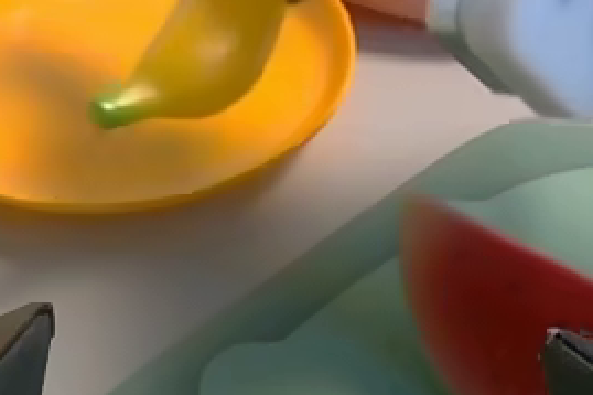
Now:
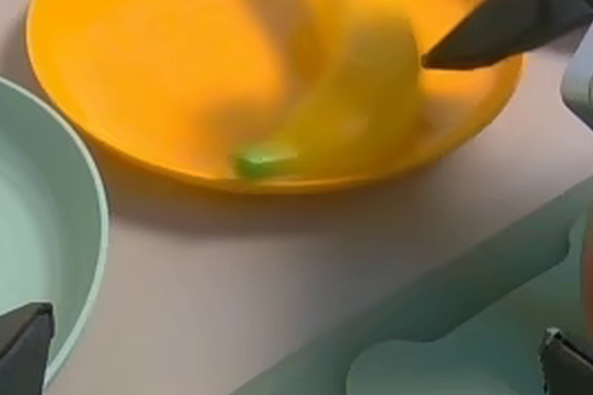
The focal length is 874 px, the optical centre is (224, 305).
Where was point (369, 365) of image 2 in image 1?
[216, 369]
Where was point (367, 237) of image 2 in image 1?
[208, 248]
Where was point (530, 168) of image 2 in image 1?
[357, 170]
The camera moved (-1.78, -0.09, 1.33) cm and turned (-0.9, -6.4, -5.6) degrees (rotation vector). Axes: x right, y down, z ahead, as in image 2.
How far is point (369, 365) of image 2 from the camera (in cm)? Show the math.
In image 1: (216, 369)
Lens distortion: small
Without the rotation = (216, 369) rotated by (0.9, 6.4, 5.6) degrees = (308, 359)
Shift in x = 308 - 369 = -61 px
Pixels from centre = 308 - 224 = 84 px
Depth = (focal length * move right - pixels from centre * move ahead) / shift = (874 * (-1.78) - 84 * 1.33) / (-61) = (-1555.72 - 111.72) / (-61) = -1667.44 / (-61) = 27.3 cm
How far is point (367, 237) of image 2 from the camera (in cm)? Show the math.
In image 1: (208, 248)
Lens distortion: small
Without the rotation = (208, 248) rotated by (0.9, 6.4, 5.6) degrees = (312, 237)
Shift in x = 312 - 367 = -55 px
Pixels from centre = 312 - 224 = 88 px
Depth = (focal length * move right - pixels from centre * move ahead) / shift = (874 * (-1.78) - 88 * 1.33) / (-55) = (-1555.72 - 117.04) / (-55) = -1672.76 / (-55) = 30.4 cm
